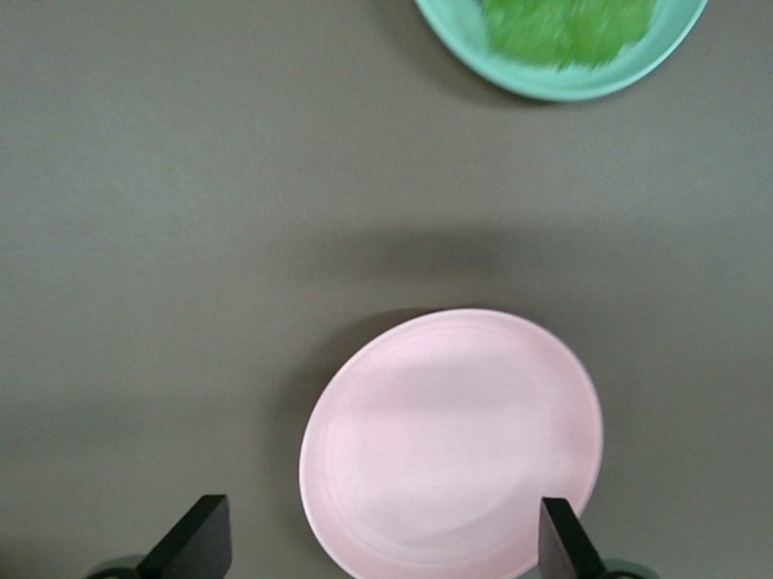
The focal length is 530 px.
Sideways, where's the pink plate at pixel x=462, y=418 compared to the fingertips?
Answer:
1.6 in to the right
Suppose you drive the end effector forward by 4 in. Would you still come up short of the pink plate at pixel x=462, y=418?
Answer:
Yes
